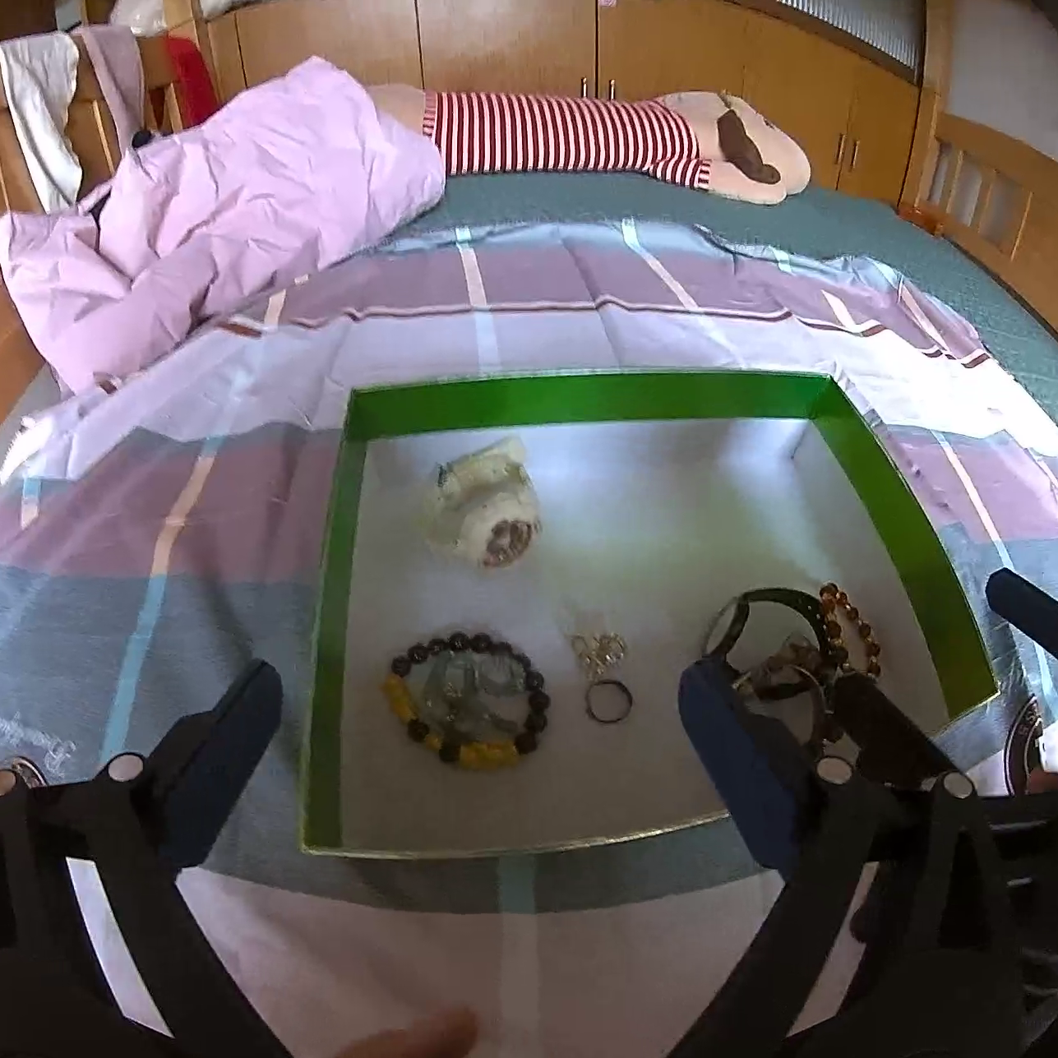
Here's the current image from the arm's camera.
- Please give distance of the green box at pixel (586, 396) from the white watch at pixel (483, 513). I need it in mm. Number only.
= 84
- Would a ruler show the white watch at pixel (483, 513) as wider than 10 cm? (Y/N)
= N
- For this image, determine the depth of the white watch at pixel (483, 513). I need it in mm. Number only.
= 228
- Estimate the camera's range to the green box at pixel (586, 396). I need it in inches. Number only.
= 9.9
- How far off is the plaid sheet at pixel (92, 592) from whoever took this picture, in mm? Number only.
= 255
